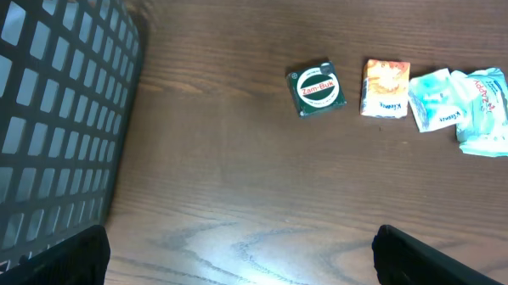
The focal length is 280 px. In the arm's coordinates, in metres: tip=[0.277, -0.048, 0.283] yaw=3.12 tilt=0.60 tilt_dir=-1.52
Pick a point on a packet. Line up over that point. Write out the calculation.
Packet: at (482, 129)
Where the gripper would land: (246, 199)
Gap right in the picture ≈ 0.294 m
Gap up in the picture ≈ 0.091 m
Picture right, in the arm's axes = (cos(yaw), sin(yaw)) = (cos(3.12), sin(3.12)) = (-1.000, 0.022)
Picture up, in the arm's axes = (-sin(yaw), cos(yaw)) = (-0.022, -1.000)
Move = gap right × picture right + gap up × picture up = 0.294 × (-1.000, 0.022) + 0.091 × (-0.022, -1.000) = (-0.296, -0.085) m
New position = tip + move = (0.277, -0.048) + (-0.296, -0.085) = (-0.019, -0.133) m
Length of the move = √((-0.296)² + (-0.085)²) = 0.308 m
Lined up to begin with (within 0.02 m)? 0.308 ≥ 0.02, so no
